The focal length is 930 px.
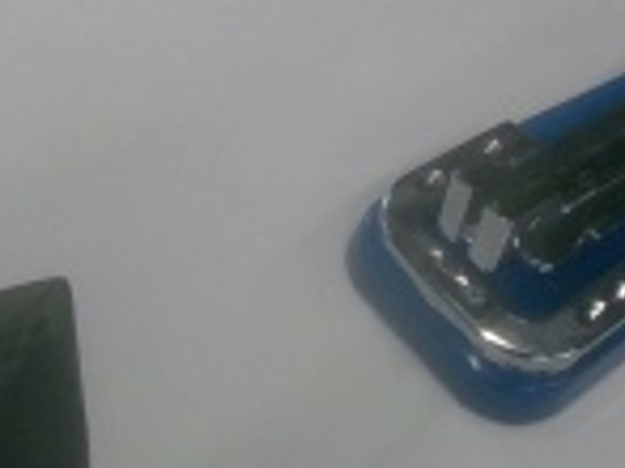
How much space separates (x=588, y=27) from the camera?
0.26 m

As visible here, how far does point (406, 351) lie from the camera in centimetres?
18.9

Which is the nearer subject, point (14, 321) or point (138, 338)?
point (14, 321)

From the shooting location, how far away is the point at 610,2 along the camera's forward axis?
26.9 cm

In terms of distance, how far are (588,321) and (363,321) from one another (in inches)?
1.81

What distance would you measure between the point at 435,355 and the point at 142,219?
0.232 ft

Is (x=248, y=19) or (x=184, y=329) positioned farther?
(x=248, y=19)

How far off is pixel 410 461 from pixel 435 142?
8.5 cm

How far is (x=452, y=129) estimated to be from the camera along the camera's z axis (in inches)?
9.05

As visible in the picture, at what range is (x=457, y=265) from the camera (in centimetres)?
18.1

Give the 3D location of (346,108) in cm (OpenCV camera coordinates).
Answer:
(0.9, -3.1, 23.1)

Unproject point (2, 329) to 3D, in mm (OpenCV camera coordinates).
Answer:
(-28, 9, 84)

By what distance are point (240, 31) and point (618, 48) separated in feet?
0.34

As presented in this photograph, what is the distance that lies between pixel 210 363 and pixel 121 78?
3.28 inches

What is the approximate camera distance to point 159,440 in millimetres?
173

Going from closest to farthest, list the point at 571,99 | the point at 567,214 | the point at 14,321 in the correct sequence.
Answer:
the point at 14,321, the point at 567,214, the point at 571,99

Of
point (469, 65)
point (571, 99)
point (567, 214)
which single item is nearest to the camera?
point (567, 214)

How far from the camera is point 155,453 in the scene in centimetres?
17.1

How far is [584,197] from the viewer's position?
176 mm

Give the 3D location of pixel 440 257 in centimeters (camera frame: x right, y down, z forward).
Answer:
(2.6, 0.5, 18.2)

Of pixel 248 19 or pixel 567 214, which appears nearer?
pixel 567 214

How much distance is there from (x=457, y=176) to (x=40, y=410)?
3.92 inches

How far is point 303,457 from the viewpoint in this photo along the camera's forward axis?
0.17m
